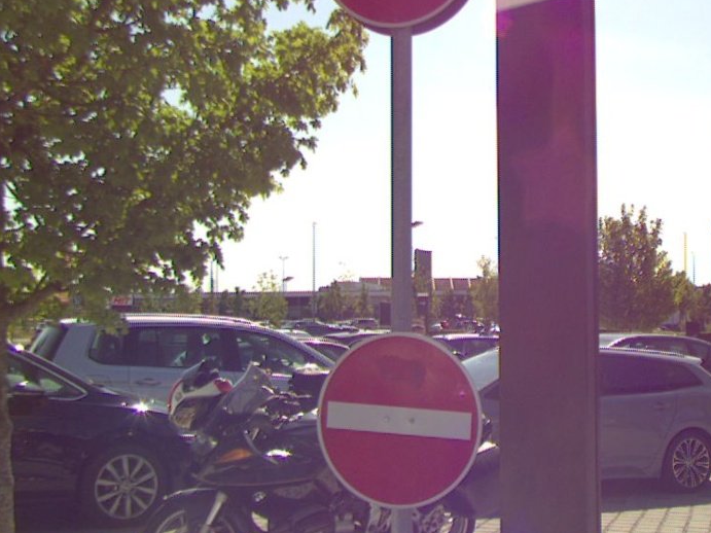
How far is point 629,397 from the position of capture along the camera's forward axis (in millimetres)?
9692

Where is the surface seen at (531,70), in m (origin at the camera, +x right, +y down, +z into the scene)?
(0.86, -0.91, 4.89)

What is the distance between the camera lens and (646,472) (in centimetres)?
971

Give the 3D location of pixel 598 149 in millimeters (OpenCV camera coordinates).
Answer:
(1146, -527, 4721)

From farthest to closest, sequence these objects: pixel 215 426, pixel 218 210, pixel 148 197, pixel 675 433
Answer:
pixel 675 433 > pixel 215 426 > pixel 218 210 > pixel 148 197

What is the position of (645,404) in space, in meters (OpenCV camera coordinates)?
(2.86, 1.30, 9.76)

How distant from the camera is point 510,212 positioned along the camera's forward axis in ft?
16.2

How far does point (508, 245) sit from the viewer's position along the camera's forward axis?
496cm

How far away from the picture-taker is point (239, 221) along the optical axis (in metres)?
4.46

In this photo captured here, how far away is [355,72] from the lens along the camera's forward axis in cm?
410

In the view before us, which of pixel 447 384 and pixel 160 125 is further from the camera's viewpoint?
pixel 160 125

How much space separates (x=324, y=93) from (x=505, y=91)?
51.1 inches

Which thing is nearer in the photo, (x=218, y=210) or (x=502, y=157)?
(x=218, y=210)

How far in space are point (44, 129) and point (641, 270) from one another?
28235 millimetres

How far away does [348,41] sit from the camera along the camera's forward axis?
4.37 m

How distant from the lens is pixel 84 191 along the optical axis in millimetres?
3571

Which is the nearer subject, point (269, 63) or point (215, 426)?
point (269, 63)

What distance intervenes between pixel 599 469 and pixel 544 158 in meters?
5.44

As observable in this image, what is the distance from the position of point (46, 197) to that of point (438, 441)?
10.1 feet

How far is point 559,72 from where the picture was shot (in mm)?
4743

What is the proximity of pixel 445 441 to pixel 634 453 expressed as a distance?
14.5 ft

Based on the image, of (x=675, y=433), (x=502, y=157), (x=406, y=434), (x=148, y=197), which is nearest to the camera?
(x=148, y=197)

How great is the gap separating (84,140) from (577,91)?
2.35 metres
